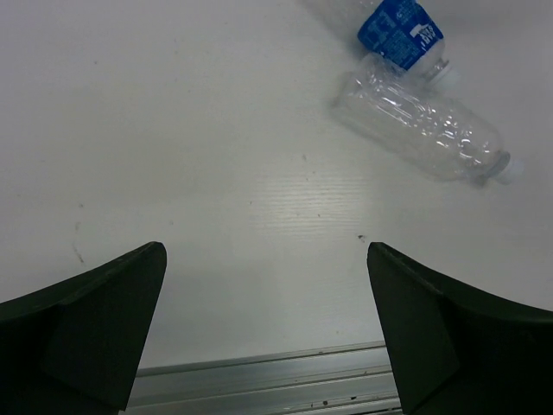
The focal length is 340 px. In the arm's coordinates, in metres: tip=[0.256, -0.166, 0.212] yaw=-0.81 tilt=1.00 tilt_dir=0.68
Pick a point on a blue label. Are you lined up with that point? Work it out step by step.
Blue label: at (400, 30)
Going straight down, the gripper lands at: (252, 248)
Error right in the image ≈ 0.149 m
Error up in the image ≈ 0.219 m
Image right, in the arm's axes = (cos(yaw), sin(yaw)) = (cos(-0.81), sin(-0.81)) = (0.689, -0.724)
Image up, in the arm's axes = (-sin(yaw), cos(yaw)) = (0.724, 0.689)
Move = error right · image right + error up · image up = 0.149 · (0.689, -0.724) + 0.219 · (0.724, 0.689) = (0.261, 0.043) m
Target = tip + move = (0.256, -0.166) + (0.261, 0.043) = (0.517, -0.123) m
Distance to move = √(0.261² + 0.043²) = 0.265 m
Lined up (within 0.02 m)? 0.265 ≥ 0.02, so no
